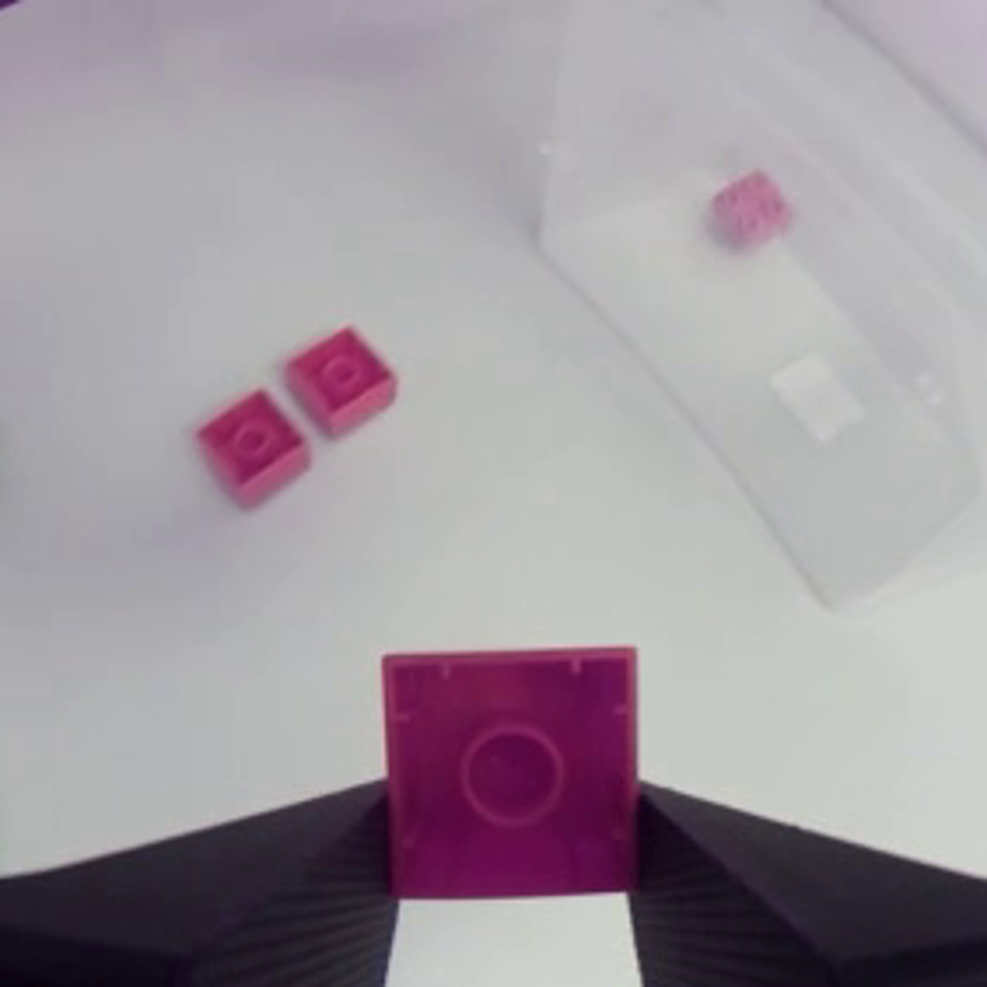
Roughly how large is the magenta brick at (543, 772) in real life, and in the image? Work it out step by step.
Actual size ~ 3.1 cm
Edge pixels: (391, 778), (636, 769)
Size in pixels = sqrt((636 - 391)**2 + (778 - 769)**2) = 245 px
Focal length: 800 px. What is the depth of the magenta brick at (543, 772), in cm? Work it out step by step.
Distance from the camera = focal length * actual size / size in pixels = 800 * 3.1 / 245 = 10.1 cm
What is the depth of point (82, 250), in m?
0.315
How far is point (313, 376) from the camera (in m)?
0.300
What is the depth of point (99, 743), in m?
0.253
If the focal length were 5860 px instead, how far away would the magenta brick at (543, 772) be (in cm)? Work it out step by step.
Distance from the camera = focal length * actual size / size in pixels = 5860 * 3.1 / 245 = 74.1 cm
